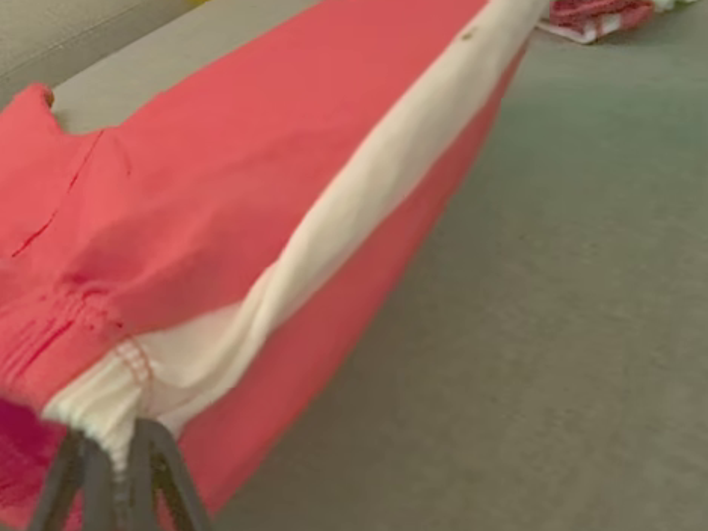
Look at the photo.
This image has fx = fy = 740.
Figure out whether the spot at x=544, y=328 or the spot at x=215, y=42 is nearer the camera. the spot at x=544, y=328
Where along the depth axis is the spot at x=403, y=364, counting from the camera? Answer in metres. 0.237 m
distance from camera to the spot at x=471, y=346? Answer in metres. 0.247 m
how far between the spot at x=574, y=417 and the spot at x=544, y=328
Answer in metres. 0.035 m
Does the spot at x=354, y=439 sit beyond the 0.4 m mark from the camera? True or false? false
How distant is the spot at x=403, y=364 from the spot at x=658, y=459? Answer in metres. 0.070 m
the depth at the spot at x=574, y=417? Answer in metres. 0.229 m
